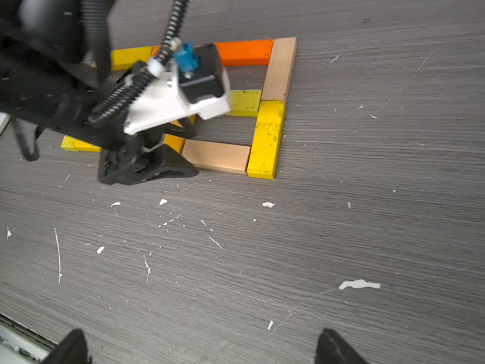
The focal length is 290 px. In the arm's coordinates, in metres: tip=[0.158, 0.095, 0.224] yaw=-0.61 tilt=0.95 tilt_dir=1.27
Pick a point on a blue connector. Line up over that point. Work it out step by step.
Blue connector: at (186, 60)
Where the gripper would land: (300, 326)
Gap right in the image ≈ -0.037 m
Gap up in the image ≈ 0.163 m
Image right, in the arm's axes = (cos(yaw), sin(yaw)) = (cos(-0.61), sin(-0.61)) = (0.820, -0.573)
Image up, in the arm's axes = (-sin(yaw), cos(yaw)) = (0.573, 0.820)
Move = gap right * image right + gap up * image up = -0.037 * (0.820, -0.573) + 0.163 * (0.573, 0.820) = (0.063, 0.155) m
Goal = tip + move = (0.158, 0.095) + (0.063, 0.155) = (0.221, 0.250) m
Length of the move = sqrt(0.063^2 + 0.155^2) = 0.167 m
Already lined up (within 0.02 m)? 0.167 >= 0.02, so no
